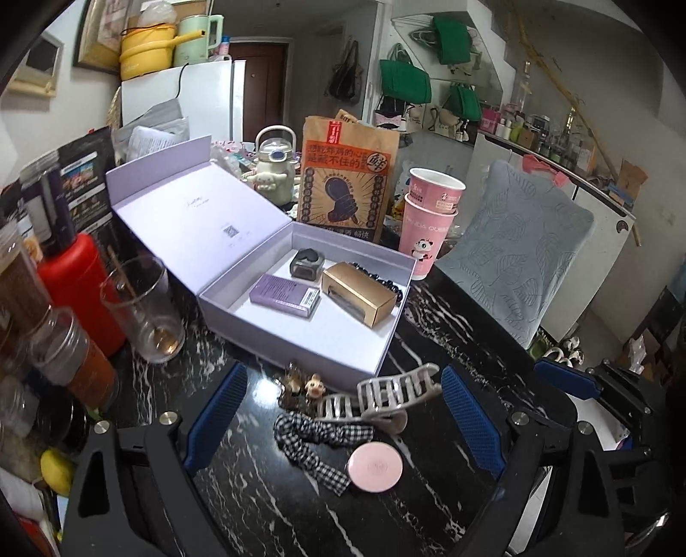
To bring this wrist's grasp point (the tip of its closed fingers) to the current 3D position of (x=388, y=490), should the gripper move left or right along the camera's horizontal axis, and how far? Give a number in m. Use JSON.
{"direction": "right", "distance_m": 0.044}

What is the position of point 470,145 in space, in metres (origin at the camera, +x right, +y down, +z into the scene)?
(1.063, -1.197, 1.761)

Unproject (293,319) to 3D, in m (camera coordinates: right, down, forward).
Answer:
(-0.064, 0.039, 0.341)

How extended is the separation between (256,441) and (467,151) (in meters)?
2.34

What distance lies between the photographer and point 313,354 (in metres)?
0.24

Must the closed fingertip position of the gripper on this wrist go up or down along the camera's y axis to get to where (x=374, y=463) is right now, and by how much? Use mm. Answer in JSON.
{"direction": "down", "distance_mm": 119}

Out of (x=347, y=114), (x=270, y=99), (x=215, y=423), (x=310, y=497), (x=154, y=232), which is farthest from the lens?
(x=270, y=99)

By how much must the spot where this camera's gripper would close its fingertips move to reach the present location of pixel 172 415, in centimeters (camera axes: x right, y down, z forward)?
(-5.6, 0.7, -6.4)

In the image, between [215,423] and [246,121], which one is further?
[246,121]

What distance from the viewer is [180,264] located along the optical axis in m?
0.29

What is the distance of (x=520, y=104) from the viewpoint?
122.3 centimetres

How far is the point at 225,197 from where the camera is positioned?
1.267 ft

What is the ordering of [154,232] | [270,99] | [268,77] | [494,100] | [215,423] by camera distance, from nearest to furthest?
[215,423] → [154,232] → [494,100] → [268,77] → [270,99]

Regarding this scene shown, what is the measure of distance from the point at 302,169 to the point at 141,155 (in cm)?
39.8

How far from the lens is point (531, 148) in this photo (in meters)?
1.11

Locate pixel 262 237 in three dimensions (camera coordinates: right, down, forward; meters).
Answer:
(-0.120, -0.080, 0.379)

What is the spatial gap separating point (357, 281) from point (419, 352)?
12.6 cm

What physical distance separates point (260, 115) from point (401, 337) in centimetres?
395.2

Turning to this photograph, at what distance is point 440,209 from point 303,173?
0.22 meters

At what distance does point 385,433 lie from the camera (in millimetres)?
239

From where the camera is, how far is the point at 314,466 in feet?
0.63

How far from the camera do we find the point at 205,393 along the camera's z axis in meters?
0.08

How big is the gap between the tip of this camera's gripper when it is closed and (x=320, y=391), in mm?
129

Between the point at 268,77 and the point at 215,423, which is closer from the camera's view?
the point at 215,423

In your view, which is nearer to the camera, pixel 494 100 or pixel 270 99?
pixel 494 100

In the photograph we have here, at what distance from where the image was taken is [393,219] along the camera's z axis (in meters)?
2.11

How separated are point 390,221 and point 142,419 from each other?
2.12 metres
